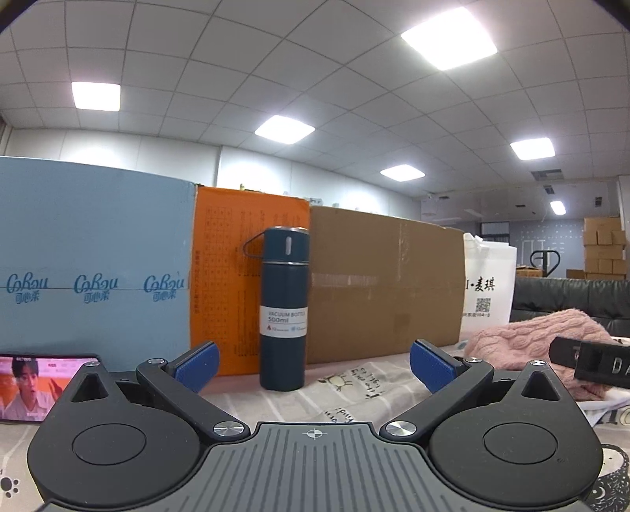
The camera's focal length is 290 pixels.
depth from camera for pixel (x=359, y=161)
roughly 4288mm
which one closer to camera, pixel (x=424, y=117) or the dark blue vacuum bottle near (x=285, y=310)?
the dark blue vacuum bottle near (x=285, y=310)
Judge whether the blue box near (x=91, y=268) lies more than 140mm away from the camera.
yes
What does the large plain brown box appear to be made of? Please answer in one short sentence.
It appears to be made of cardboard.
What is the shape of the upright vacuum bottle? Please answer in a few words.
A tall cylinder
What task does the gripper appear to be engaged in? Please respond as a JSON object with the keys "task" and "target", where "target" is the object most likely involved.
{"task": "approaching an object, possibly to grasp it", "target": "vacuum bottle"}
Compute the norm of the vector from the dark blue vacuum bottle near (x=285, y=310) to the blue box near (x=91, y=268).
roughly 243mm
